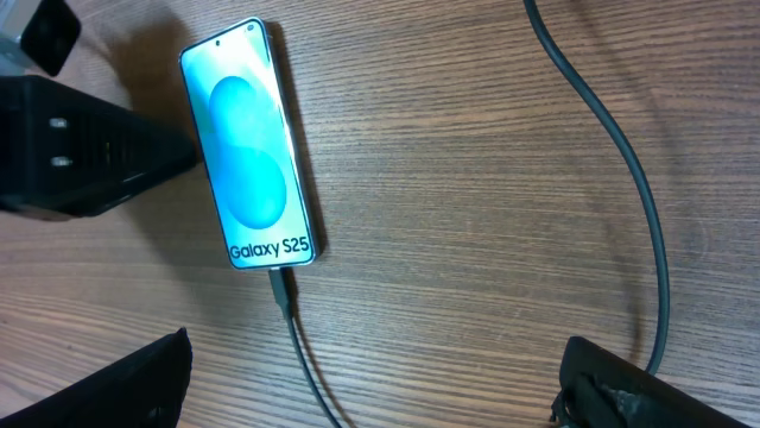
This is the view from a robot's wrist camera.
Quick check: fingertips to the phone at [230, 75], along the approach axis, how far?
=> 17.1 centimeters.
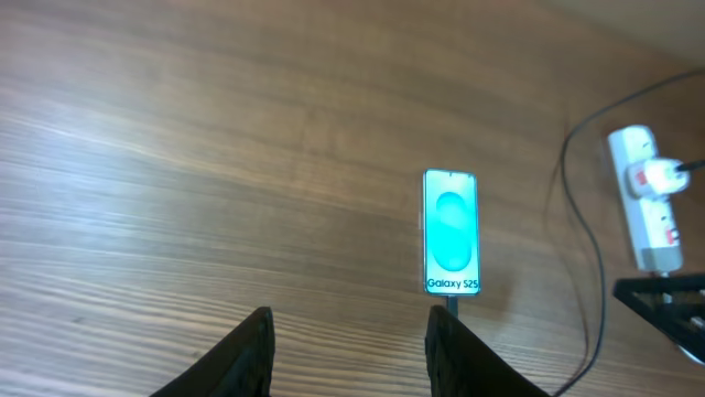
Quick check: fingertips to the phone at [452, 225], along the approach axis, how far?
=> 29.5 centimeters.
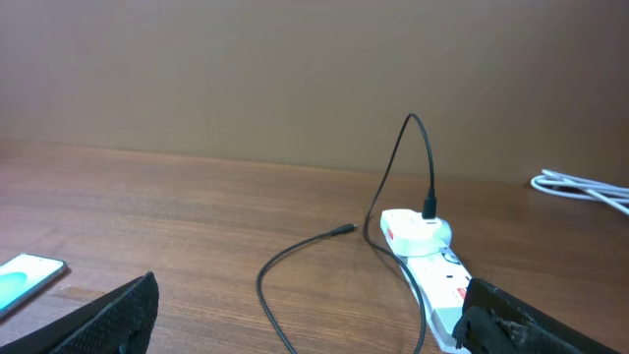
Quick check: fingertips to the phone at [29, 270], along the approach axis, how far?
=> 20.0 centimeters.
